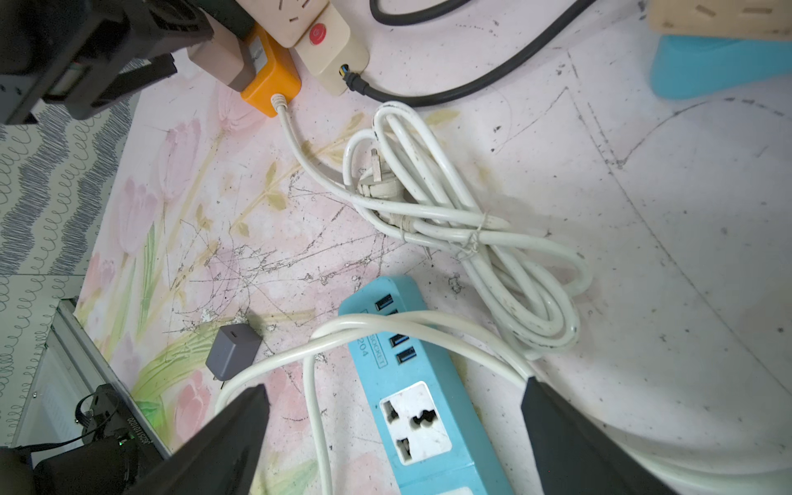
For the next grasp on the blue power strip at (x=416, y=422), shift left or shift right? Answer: For the blue power strip at (x=416, y=422), it's right.
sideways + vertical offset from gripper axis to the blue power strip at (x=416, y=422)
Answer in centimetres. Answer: You'd move 1.3 cm to the right and 7.0 cm down.
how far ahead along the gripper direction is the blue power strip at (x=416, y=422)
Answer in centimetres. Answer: Still 3.7 cm.
